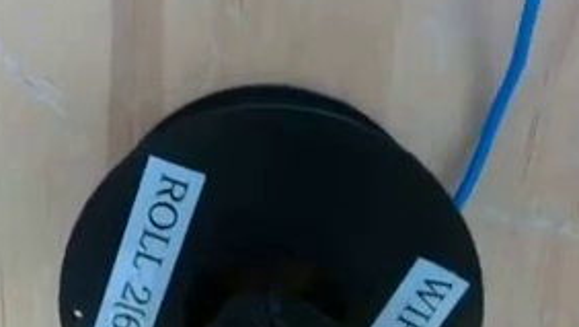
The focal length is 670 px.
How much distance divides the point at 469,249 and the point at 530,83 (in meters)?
0.04

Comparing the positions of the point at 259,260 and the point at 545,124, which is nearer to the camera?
the point at 259,260

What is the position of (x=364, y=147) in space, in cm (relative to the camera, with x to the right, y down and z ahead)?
(1.2, -0.3, 11.6)

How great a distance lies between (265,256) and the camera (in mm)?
117

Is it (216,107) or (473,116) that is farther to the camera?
(473,116)

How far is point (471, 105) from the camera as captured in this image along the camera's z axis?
13.6cm

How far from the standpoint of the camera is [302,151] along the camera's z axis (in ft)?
0.38

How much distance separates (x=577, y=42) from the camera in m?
0.14

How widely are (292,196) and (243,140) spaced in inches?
0.50

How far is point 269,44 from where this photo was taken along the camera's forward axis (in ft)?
0.43

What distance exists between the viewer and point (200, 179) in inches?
4.53

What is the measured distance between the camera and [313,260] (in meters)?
0.12

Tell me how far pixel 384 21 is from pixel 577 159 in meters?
0.05

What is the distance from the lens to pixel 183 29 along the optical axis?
0.425 feet

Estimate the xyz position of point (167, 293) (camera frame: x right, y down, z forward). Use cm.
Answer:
(-2.2, 2.3, 11.7)

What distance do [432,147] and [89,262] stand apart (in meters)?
0.07

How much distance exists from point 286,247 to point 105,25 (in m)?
0.06

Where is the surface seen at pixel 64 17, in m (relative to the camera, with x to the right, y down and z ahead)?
(-0.044, -0.029, 0.127)

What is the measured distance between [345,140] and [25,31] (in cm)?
6.6

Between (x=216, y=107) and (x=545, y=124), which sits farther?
(x=545, y=124)

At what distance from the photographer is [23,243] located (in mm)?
135
